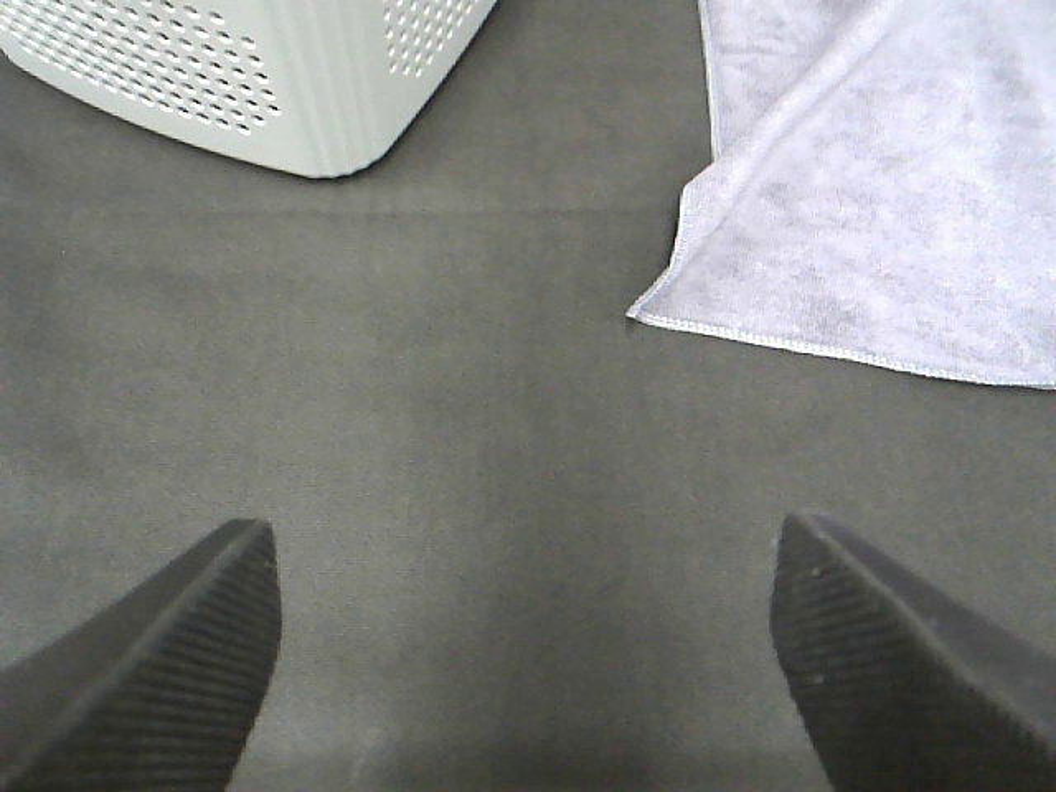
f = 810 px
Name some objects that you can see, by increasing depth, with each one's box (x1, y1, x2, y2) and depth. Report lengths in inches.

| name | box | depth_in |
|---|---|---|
| white plastic basket | [0, 0, 495, 177] | 14.1 |
| light gray cloth | [629, 0, 1056, 388] | 17.3 |

